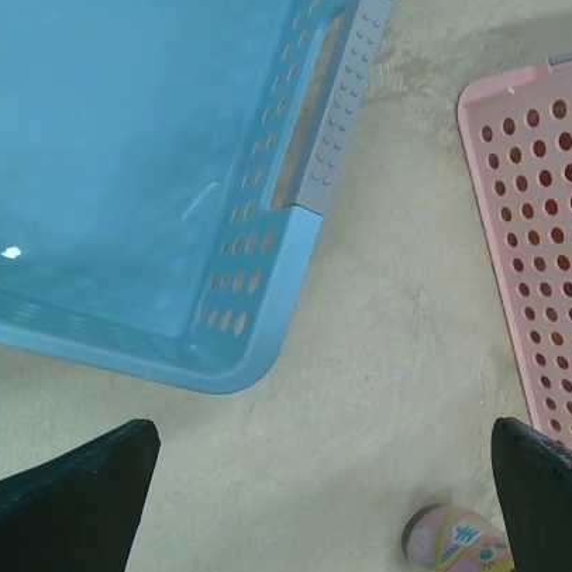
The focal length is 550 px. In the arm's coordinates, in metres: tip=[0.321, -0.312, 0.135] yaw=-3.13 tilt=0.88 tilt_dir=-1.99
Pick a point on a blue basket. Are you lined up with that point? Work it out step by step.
Blue basket: at (93, 144)
Spot straight below the gripper: (216, 380)
Error right in the picture ≈ -0.050 m
Error up in the picture ≈ 0.100 m
Picture right, in the arm's axes = (cos(yaw), sin(yaw)) = (cos(-3.13), sin(-3.13)) = (-1.000, -0.012)
Picture up, in the arm's axes = (-sin(yaw), cos(yaw)) = (0.012, -1.000)
Move = error right × picture right + error up × picture up = -0.050 × (-1.000, -0.012) + 0.100 × (0.012, -1.000) = (0.051, -0.099) m
New position = tip + move = (0.321, -0.312) + (0.051, -0.099) = (0.372, -0.411) m
Length of the move = √(0.051² + (-0.099)²) = 0.111 m
Lined up (within 0.02 m)? 0.111 ≥ 0.02, so no
